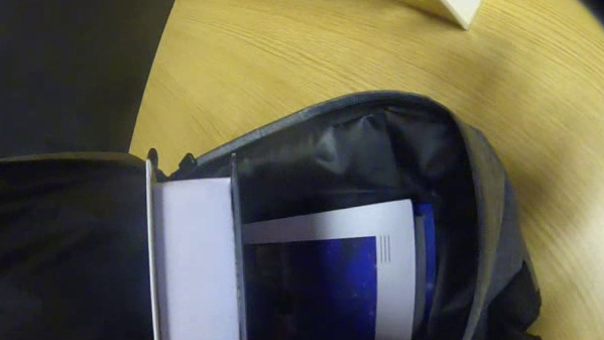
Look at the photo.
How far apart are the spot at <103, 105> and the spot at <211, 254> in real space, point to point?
20.4 in.
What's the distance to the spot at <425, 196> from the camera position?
6.3 in.
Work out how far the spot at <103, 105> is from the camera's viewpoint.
19.2 in.
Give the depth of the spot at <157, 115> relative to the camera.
18.7 in.
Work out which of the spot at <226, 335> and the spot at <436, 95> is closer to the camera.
The spot at <226, 335>.
